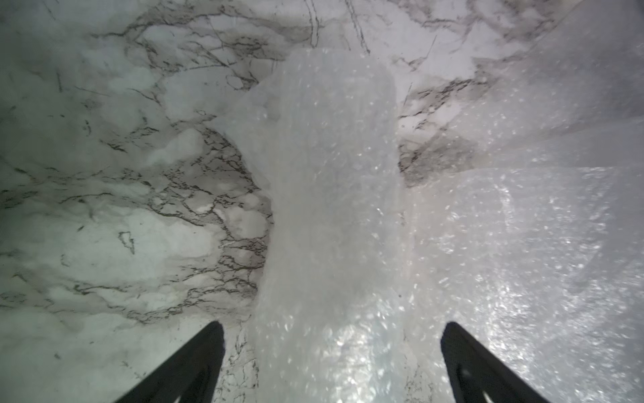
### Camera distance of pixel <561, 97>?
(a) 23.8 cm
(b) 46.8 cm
a

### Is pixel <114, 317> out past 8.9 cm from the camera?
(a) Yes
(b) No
a

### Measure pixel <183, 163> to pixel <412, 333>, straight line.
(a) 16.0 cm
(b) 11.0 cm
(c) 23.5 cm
c

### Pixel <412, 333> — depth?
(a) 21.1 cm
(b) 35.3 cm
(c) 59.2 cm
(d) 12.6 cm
a

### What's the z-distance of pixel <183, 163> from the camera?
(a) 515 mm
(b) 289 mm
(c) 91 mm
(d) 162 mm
d

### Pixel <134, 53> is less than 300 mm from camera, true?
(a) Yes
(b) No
a

